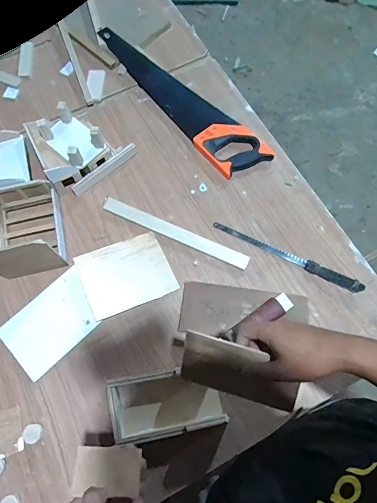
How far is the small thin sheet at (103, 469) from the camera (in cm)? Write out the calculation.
Edges: (74, 466), (145, 466)
Actual size ≈ 8.4 cm
Size in the image = 145 - 74 = 71 px
Focal length ≈ 360 px
Distance = focal length × actual size / size in the image = 360 × 8.4 / 71 = 42.6 cm
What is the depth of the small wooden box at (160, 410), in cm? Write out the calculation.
Edges: (110, 414), (219, 395)
Actual size ≈ 18.5 cm
Size in the image = √((219 - 110)² + (414 - 395)²) = 111 px
Distance = focal length × actual size / size in the image = 360 × 18.5 / 111 = 60.0 cm
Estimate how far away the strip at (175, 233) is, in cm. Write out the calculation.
Edges: (104, 202), (248, 264)
Actual size ≈ 31.8 cm
Size in the image = √((248 - 104)² + (264 - 202)²) = 157 px
Distance = focal length × actual size / size in the image = 360 × 31.8 / 157 = 72.9 cm
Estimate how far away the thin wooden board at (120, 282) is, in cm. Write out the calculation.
Edges: (84, 290), (166, 258)
Actual size ≈ 17.0 cm
Size in the image = √((166 - 84)² + (290 - 258)²) = 88 px
Distance = focal length × actual size / size in the image = 360 × 17.0 / 88 = 69.5 cm
